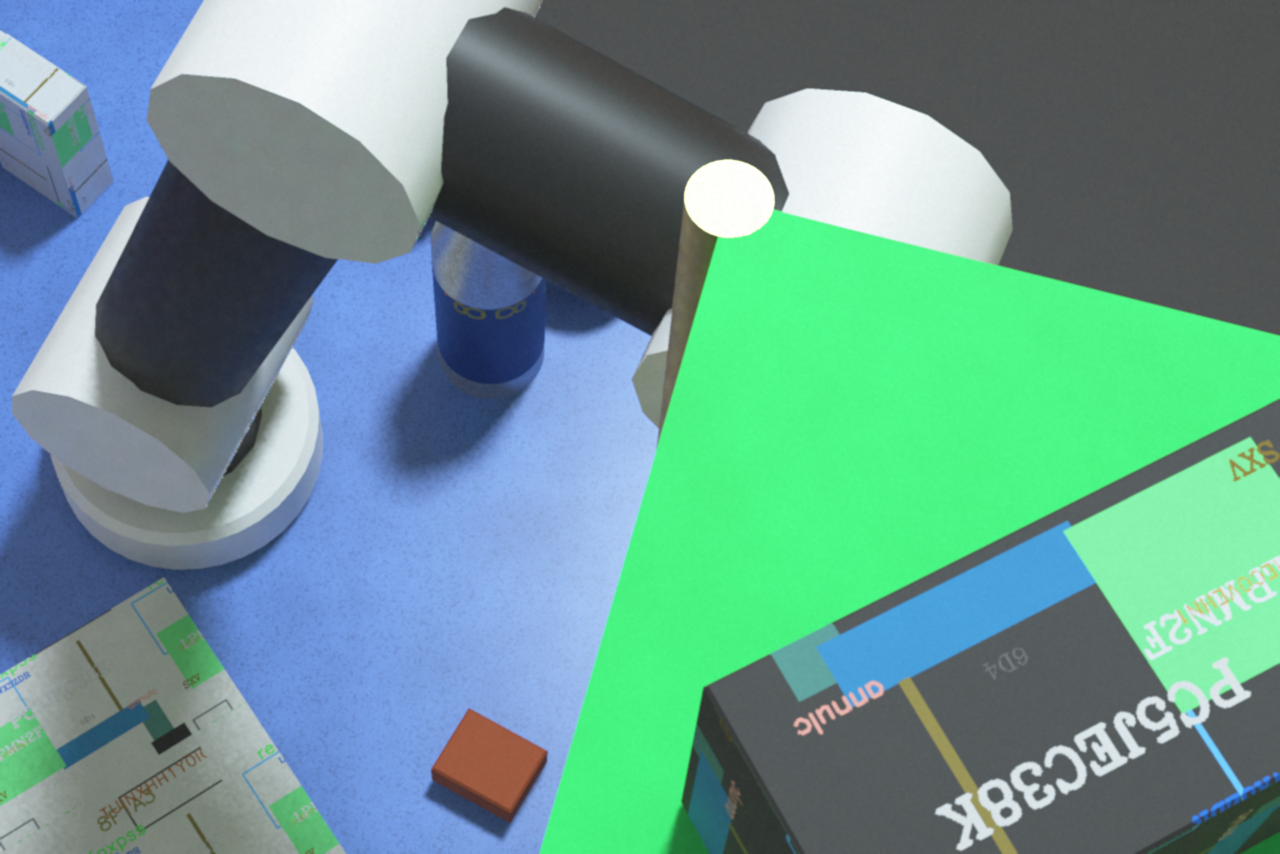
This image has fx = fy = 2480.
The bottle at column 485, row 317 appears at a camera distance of 1058 mm.
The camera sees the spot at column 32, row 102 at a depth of 1091 mm.
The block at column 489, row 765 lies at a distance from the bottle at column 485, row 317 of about 189 mm.
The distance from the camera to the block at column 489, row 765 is 1037 mm.
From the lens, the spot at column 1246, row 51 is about 2240 mm away.
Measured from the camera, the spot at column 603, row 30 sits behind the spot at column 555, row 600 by 1132 mm.
